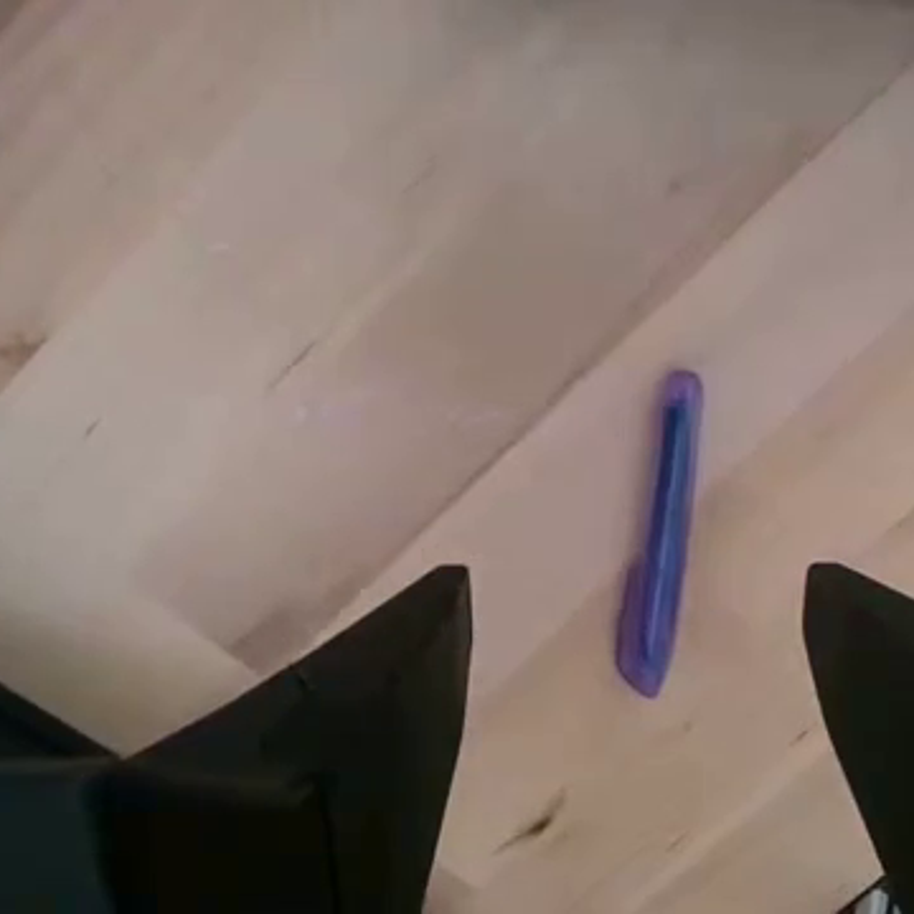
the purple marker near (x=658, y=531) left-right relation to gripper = right
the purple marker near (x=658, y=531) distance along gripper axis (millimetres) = 100
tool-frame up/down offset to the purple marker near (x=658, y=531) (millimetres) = 35 down
